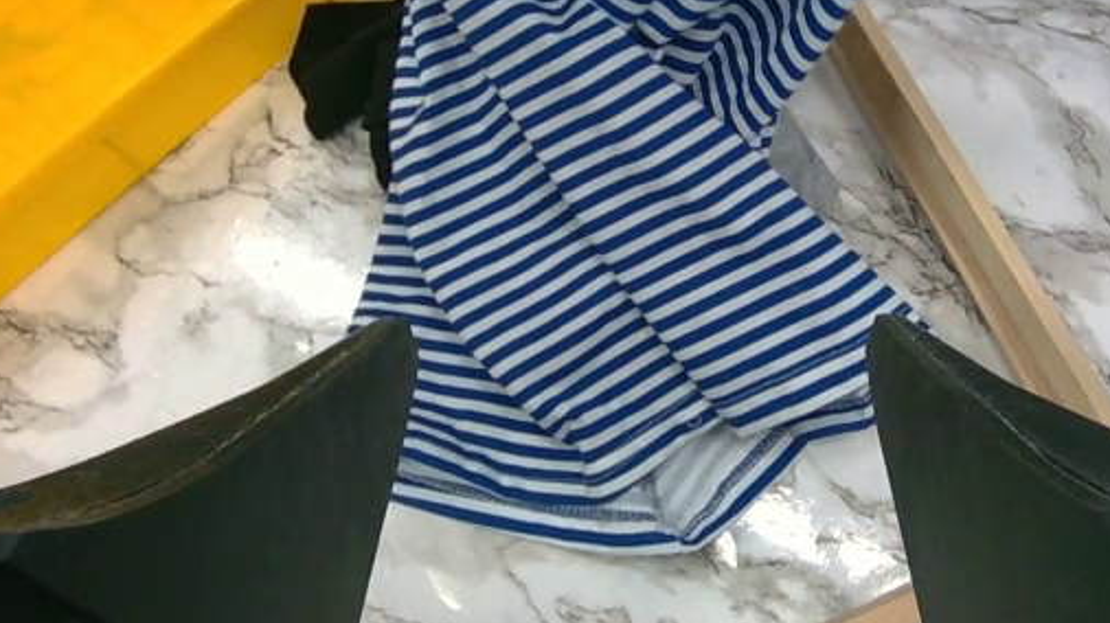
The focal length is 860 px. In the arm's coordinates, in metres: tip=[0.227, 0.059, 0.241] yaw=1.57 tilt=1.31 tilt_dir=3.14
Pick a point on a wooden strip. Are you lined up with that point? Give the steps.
Wooden strip: at (1034, 338)
Going straight down, the gripper lands at: (661, 509)
Error right in the picture ≈ 0.153 m
Error up in the picture ≈ 0.061 m
Picture right, in the arm's axes = (cos(yaw), sin(yaw)) = (cos(1.57), sin(1.57)) = (0.001, 1.000)
Picture up, in the arm's axes = (-sin(yaw), cos(yaw)) = (-1.000, 0.001)
Move = error right × picture right + error up × picture up = 0.153 × (0.001, 1.000) + 0.061 × (-1.000, 0.001) = (-0.061, 0.153) m
New position = tip + move = (0.227, 0.059) + (-0.061, 0.153) = (0.166, 0.212) m
Length of the move = √((-0.061)² + 0.153²) = 0.165 m
Lined up (within 0.02 m)? 0.165 ≥ 0.02, so no
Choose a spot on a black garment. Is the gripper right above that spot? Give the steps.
Black garment: at (347, 42)
Going straight down, the gripper lands at: (661, 509)
Error right in the picture ≈ -0.142 m
Error up in the picture ≈ 0.199 m
Picture right, in the arm's axes = (cos(yaw), sin(yaw)) = (cos(1.57), sin(1.57)) = (0.001, 1.000)
Picture up, in the arm's axes = (-sin(yaw), cos(yaw)) = (-1.000, 0.001)
Move = error right × picture right + error up × picture up = -0.142 × (0.001, 1.000) + 0.199 × (-1.000, 0.001) = (-0.199, -0.142) m
New position = tip + move = (0.227, 0.059) + (-0.199, -0.142) = (0.028, -0.083) m
Length of the move = √((-0.199)² + (-0.142)²) = 0.244 m
Lined up (within 0.02 m)? 0.244 ≥ 0.02, so no
